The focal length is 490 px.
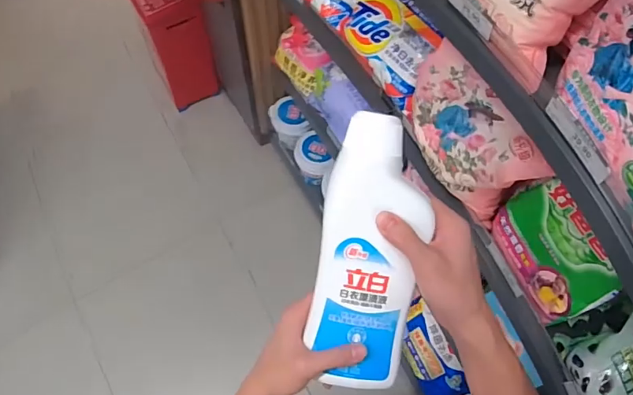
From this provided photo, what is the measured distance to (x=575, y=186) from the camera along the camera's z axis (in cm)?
51.5

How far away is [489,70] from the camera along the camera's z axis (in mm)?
575

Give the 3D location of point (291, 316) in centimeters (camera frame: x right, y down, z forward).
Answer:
(-2.3, 10.9, 43.6)

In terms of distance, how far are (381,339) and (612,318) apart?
0.529 m

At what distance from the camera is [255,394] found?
0.420 m

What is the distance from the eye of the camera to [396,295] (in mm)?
401

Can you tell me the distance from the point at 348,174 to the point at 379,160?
0.028 meters

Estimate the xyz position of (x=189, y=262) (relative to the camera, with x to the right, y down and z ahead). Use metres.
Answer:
(-0.469, 0.232, 1.740)

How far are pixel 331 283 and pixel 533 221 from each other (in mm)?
427

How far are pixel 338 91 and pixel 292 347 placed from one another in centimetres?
79.9

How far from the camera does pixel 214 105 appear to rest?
1967 millimetres

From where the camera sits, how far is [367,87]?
0.955 metres

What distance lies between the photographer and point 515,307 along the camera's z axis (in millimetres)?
783

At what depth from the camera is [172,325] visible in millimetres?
1620

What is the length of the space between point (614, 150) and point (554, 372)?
44.9 centimetres

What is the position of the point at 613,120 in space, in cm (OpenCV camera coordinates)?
(31.3, -10.0, 44.3)

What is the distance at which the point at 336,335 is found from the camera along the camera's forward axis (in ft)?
1.349

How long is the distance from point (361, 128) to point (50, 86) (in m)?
2.249
